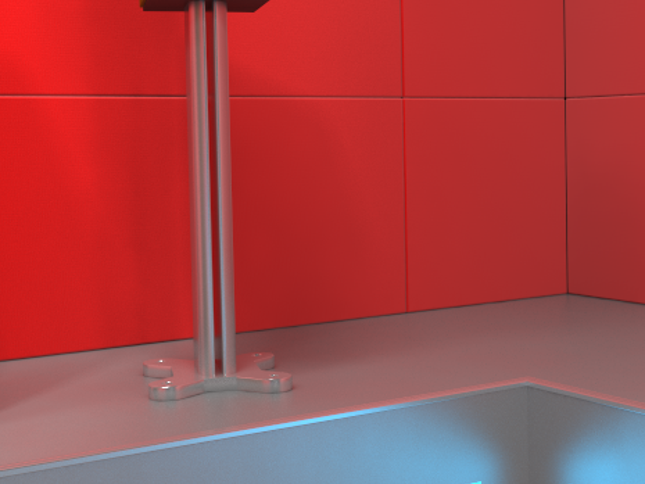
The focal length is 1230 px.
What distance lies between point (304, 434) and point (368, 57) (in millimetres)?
1182

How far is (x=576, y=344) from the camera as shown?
237 centimetres

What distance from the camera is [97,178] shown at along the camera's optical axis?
97.1 inches

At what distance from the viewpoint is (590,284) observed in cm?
304

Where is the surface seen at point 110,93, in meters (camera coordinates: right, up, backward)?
(-0.42, 0.29, -2.47)

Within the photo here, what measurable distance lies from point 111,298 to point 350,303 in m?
0.56

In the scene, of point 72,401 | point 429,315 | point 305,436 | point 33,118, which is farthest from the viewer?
point 429,315

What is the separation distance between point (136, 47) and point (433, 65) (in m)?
0.73

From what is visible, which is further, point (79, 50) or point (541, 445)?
point (79, 50)

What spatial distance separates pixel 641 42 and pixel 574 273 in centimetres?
62

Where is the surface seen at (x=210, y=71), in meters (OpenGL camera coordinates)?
(-0.19, 0.29, -2.09)

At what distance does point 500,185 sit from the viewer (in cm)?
298

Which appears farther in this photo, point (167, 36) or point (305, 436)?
point (167, 36)

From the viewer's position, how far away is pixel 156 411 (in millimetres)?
1916

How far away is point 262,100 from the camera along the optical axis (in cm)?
264

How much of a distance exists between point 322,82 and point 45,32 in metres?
0.62

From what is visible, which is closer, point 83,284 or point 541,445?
point 541,445

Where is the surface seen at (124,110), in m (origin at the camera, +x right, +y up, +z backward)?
(-0.39, 0.26, -2.48)

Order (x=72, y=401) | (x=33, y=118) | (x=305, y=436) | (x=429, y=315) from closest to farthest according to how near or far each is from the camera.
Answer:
1. (x=305, y=436)
2. (x=72, y=401)
3. (x=33, y=118)
4. (x=429, y=315)

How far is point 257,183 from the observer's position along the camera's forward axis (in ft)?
8.67

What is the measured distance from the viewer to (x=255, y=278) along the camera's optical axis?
105 inches

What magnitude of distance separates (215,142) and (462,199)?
1.02 metres

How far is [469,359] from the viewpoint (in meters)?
2.25
